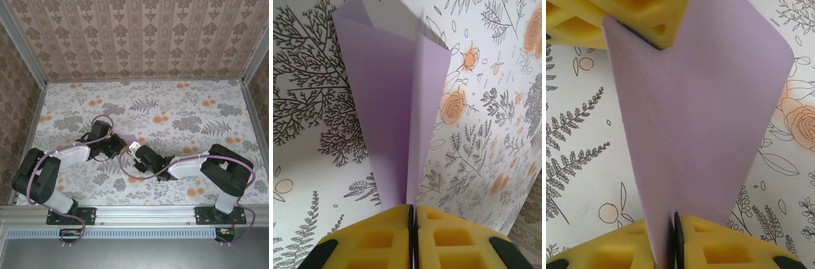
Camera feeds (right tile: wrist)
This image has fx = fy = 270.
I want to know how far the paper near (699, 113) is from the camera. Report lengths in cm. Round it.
~13 centimeters

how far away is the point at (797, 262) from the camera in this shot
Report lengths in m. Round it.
~0.06 meters

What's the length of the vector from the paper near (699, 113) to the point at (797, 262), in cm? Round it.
~8 centimeters

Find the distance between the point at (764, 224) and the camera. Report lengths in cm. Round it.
~13 centimeters

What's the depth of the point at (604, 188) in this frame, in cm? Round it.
~11 centimeters

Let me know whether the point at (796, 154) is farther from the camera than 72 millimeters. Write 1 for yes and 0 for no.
1

